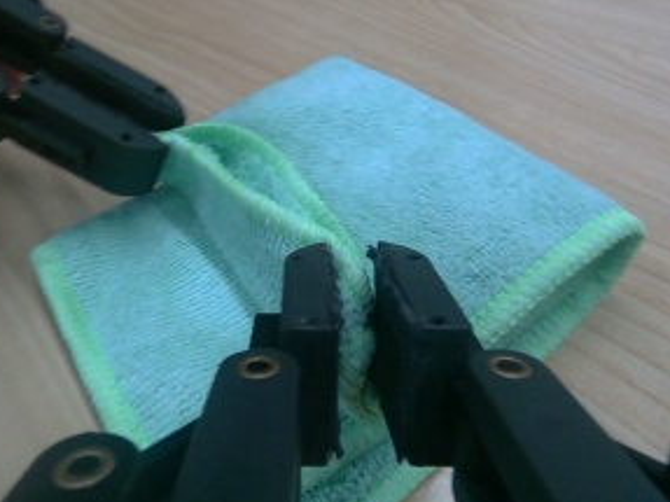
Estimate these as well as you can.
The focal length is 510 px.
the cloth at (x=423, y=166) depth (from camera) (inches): 5.3
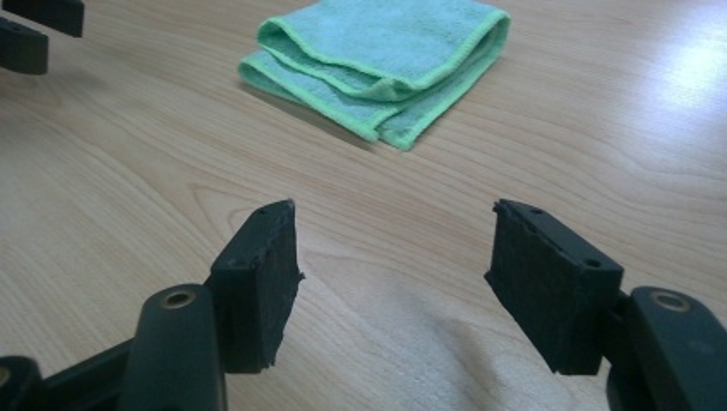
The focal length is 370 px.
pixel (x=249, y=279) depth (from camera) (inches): 2.5
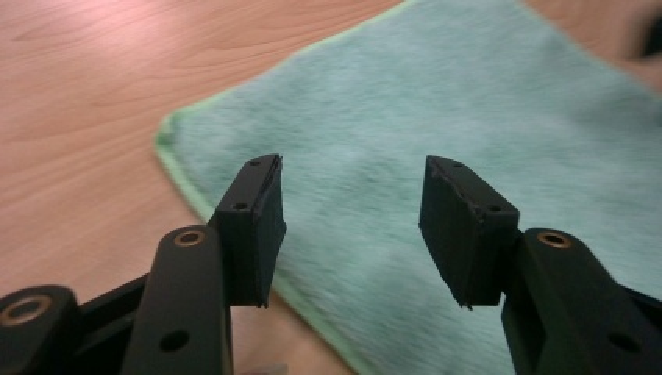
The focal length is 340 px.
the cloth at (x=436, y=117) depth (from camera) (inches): 7.0
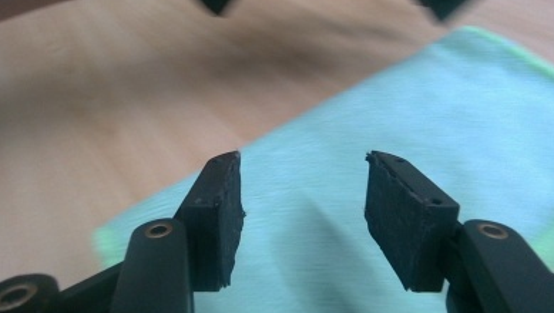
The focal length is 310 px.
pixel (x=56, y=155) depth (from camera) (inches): 6.9
